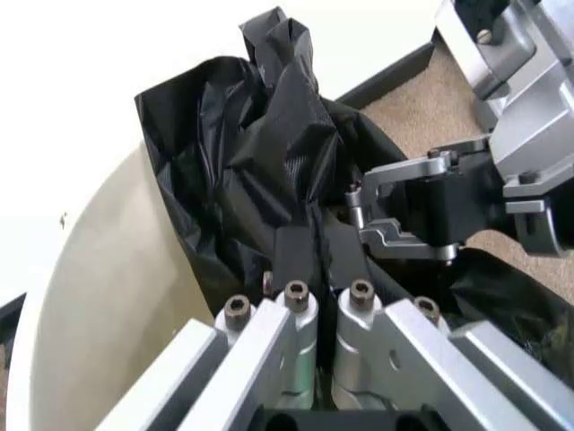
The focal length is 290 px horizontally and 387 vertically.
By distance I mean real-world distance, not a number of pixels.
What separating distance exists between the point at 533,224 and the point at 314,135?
127 mm

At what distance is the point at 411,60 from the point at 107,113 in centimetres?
55.0

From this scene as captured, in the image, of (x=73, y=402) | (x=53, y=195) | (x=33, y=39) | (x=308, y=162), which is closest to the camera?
(x=308, y=162)

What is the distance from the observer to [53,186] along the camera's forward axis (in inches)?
12.93

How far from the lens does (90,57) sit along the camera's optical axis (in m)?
0.28

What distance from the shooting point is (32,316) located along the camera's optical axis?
0.545 ft

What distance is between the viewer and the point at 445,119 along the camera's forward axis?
1.904ft

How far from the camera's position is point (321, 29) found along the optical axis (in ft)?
1.37

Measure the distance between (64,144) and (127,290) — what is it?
0.17m

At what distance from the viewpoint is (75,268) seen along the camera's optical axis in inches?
7.39

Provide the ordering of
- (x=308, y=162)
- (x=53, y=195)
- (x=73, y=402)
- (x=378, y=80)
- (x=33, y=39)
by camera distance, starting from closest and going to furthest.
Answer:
(x=308, y=162), (x=73, y=402), (x=33, y=39), (x=53, y=195), (x=378, y=80)

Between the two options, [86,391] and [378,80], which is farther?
[378,80]

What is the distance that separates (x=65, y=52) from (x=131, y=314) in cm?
19.0

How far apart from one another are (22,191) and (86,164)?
64 mm

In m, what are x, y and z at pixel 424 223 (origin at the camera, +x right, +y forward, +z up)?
(0.085, 0.178, -0.003)

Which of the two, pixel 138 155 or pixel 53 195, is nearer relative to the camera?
pixel 138 155

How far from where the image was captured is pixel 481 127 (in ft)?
1.89

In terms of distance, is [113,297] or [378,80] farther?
[378,80]

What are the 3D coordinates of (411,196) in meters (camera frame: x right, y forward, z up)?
(0.079, 0.184, 0.010)

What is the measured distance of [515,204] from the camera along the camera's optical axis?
160 millimetres

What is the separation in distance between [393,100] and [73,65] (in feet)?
1.77

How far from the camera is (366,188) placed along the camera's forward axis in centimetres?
19.7

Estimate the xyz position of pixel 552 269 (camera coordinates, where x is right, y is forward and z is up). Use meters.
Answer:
(0.413, 0.447, -0.061)
